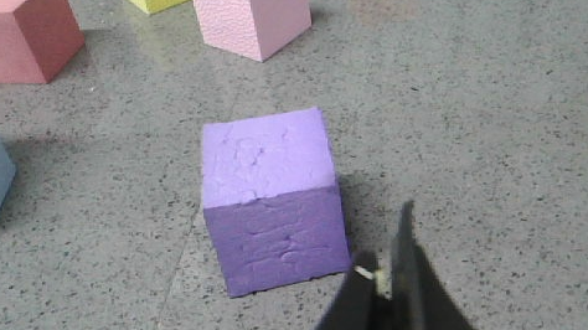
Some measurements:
How wide should I open the fingers to get around the rough-faced purple cube at (272, 197)? Reply in plain English.

58 millimetres or so.

Find the distance between the rough-faced purple cube at (272, 197) and the camera. Reply in plain English.

About 260 millimetres from the camera.

